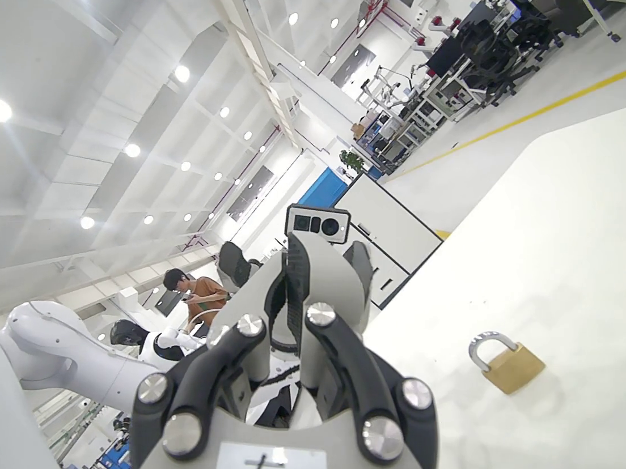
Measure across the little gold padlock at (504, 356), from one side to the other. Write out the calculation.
Real span ≈ 4.2 cm
Edge pixels: (487, 378), (517, 342)
Apparent span = √((517 − 487)² + (378 − 342)²) = 47 px
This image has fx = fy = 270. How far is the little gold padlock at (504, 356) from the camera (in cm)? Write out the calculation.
Depth = focal length × real span / apparent span = 270 × 4.2 / 47 = 24.1 cm
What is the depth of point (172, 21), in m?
3.386
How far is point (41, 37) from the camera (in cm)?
253.5
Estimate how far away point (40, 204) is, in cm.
364.0
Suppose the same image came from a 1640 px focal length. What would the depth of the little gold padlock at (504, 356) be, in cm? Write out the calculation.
Depth = focal length × real span / apparent span = 1640 × 4.2 / 47 = 146.6 cm
